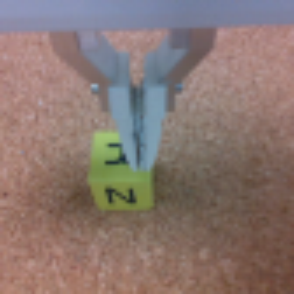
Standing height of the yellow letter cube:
0.036 metres.
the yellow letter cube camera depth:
0.201 metres.
